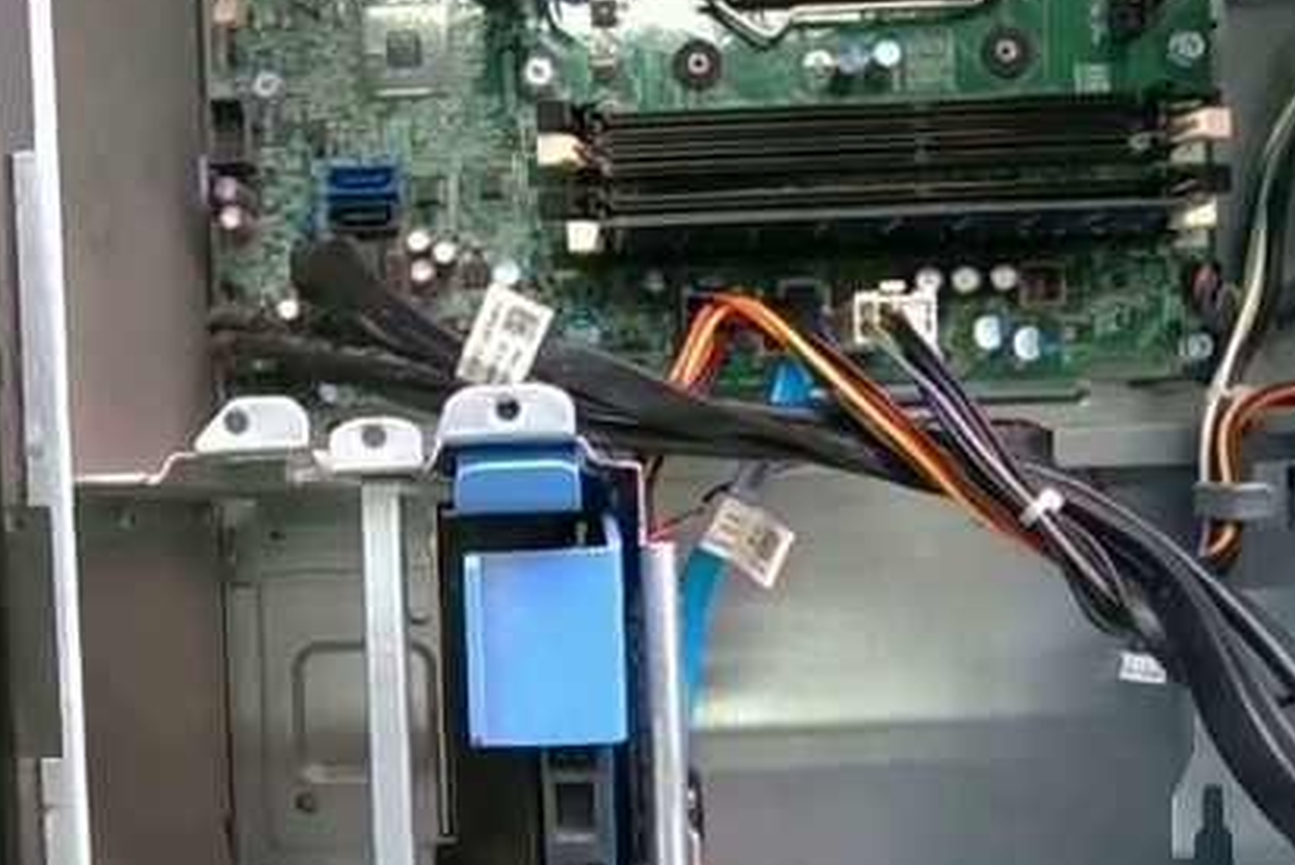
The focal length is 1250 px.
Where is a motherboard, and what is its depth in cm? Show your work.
Pixel: (847, 51)
Endpoints: (205, 81), (1211, 81)
Size in the image = 1211 − 205 = 1006 px
Actual size ≈ 24.4 cm
Distance = focal length × actual size / size in the image = 1250 × 24.4 / 1006 = 30.3 cm
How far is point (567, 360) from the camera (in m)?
0.236
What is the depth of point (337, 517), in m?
0.320
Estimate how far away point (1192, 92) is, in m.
0.289
